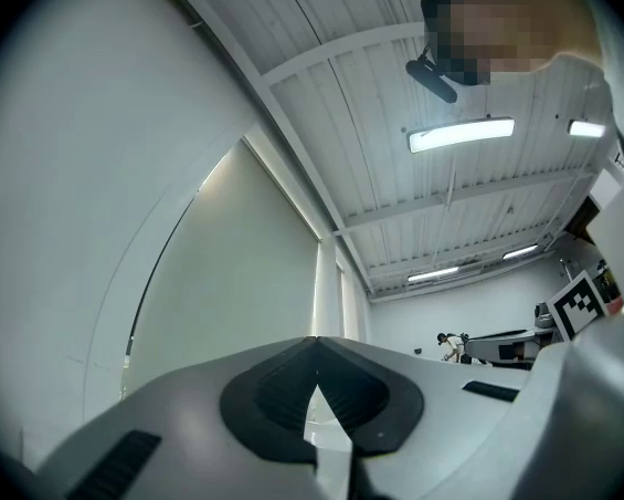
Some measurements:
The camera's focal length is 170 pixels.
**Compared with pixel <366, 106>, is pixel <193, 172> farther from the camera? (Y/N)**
N.

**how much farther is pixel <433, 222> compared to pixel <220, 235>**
5 ft.

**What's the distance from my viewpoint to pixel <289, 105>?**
4 ft.

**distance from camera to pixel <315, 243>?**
7 ft.

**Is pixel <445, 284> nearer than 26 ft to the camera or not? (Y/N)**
Y.

